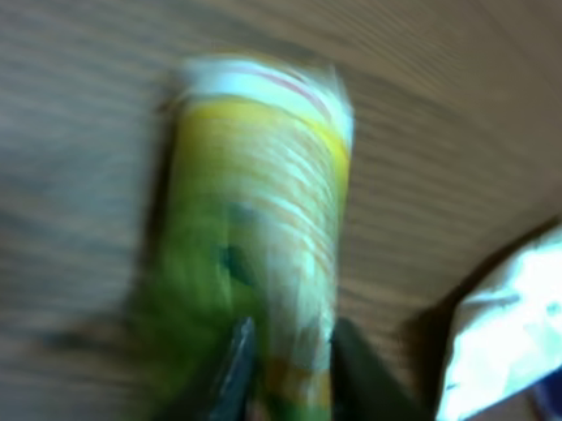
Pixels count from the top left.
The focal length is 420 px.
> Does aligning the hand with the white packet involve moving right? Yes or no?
Yes
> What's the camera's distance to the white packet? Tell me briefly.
22.7 cm.
